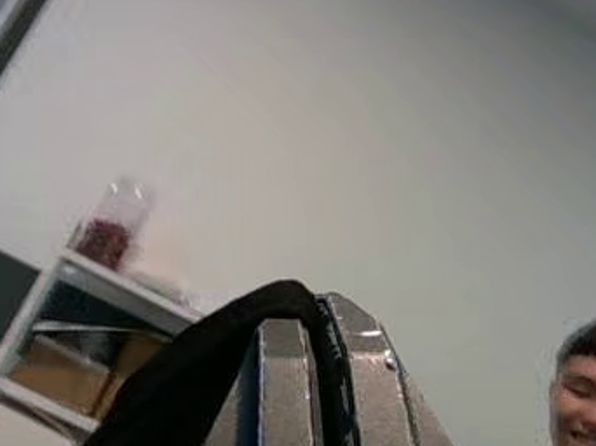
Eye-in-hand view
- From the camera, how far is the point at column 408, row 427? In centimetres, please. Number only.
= 7.9
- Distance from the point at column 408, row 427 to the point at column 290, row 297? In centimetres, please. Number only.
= 3.3
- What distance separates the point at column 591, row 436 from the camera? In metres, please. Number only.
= 1.028
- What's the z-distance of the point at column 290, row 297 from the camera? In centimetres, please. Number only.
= 10.6
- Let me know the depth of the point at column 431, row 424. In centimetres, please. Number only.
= 8.1
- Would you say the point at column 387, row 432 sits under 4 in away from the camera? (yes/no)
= yes
